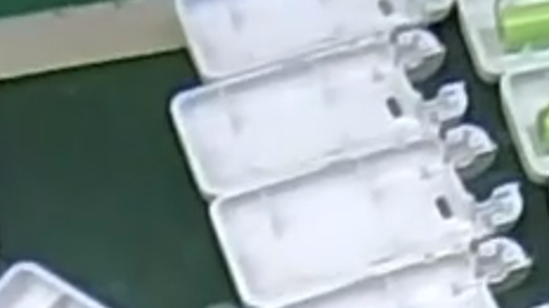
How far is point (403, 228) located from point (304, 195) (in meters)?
0.035

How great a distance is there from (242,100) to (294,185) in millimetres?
42

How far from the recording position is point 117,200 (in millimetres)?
492

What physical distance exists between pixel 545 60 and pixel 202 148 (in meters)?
0.124

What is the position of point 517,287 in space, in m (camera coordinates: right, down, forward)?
(0.076, 0.042, 0.452)

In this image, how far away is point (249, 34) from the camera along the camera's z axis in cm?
53.0

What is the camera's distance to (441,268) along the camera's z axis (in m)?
0.459

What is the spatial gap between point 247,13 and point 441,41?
72mm

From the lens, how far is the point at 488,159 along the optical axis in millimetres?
484

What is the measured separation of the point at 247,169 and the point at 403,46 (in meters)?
0.072

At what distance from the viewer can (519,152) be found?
0.488 m

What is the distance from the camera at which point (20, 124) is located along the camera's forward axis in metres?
0.507

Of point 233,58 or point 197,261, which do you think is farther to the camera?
point 233,58

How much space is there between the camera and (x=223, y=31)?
527mm

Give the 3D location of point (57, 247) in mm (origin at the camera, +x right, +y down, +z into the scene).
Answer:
(-71, 31, 480)

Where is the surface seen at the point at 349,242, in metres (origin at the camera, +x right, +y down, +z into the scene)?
(0.025, 0.029, 0.481)

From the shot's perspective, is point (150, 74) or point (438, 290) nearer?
point (438, 290)

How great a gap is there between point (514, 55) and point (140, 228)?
0.471ft

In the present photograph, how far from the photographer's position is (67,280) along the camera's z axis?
46.5cm

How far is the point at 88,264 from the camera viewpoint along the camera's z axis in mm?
477
